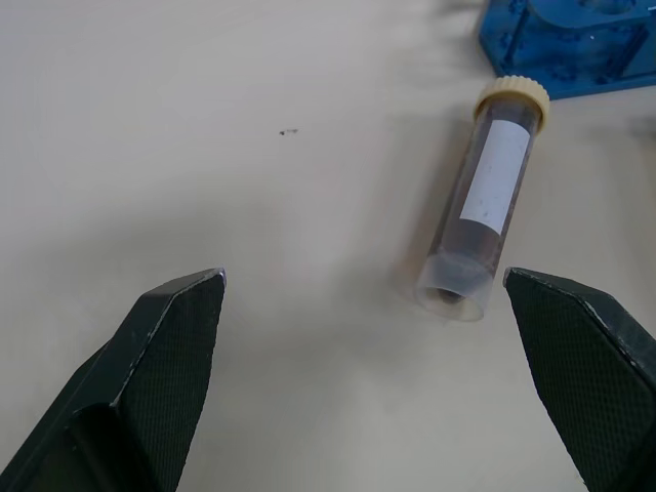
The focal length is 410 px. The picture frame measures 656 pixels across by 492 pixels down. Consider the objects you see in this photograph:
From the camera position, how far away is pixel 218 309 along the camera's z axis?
3.85 inches

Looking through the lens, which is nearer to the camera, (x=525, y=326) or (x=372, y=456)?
(x=525, y=326)

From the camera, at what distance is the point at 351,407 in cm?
13.4

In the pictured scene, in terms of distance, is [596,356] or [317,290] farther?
[317,290]

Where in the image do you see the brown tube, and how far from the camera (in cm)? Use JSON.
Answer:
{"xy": [483, 204], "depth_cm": 15.7}

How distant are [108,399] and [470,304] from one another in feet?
0.418

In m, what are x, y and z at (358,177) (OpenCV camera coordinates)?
(0.014, -0.033, 0.193)

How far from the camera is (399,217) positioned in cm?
18.1

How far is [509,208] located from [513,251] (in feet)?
0.065

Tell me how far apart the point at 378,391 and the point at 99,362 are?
98mm

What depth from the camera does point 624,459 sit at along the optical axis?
6.1 centimetres

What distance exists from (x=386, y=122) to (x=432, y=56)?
0.060 m

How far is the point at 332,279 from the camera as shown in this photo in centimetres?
16.5

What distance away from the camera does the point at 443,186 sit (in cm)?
18.9

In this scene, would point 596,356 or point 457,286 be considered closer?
point 596,356

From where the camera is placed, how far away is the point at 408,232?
0.177 metres

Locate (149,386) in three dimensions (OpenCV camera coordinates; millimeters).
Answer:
(-28, 22, 63)

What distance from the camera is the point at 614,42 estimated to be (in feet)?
0.668
